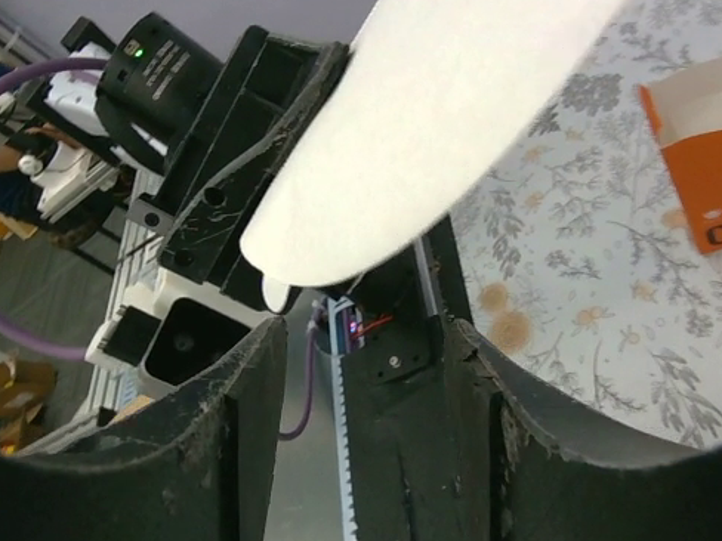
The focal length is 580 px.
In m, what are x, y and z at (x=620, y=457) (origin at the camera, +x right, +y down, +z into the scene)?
(0.029, 0.021, 0.064)

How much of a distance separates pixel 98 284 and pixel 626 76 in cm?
288.5

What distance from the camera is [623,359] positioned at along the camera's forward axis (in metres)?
0.43

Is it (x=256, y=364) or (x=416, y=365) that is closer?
(x=256, y=364)

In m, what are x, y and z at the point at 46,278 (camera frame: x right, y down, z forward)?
(-1.860, 0.047, 3.444)

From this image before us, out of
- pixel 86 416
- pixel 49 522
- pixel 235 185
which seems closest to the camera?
pixel 49 522

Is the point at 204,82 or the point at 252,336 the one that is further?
the point at 204,82

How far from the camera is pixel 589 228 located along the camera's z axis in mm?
500

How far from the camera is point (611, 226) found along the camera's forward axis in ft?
1.60

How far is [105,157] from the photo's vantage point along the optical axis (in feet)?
1.88

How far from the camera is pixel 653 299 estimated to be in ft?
1.44

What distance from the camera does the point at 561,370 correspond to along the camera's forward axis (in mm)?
456

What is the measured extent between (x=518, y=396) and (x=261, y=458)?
0.05 meters

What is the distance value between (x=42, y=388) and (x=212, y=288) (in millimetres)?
2875

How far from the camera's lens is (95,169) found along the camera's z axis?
1.29 m

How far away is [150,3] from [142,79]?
0.45 m

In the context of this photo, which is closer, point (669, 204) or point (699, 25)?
point (669, 204)

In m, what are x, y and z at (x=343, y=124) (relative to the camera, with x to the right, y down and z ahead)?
(-0.004, -0.036, 0.143)

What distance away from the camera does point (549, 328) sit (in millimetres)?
479

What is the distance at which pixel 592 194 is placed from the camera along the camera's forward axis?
51.5 centimetres

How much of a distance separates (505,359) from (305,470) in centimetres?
48.9

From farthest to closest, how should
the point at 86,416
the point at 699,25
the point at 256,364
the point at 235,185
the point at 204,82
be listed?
the point at 86,416
the point at 699,25
the point at 204,82
the point at 235,185
the point at 256,364

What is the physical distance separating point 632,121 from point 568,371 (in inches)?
9.66
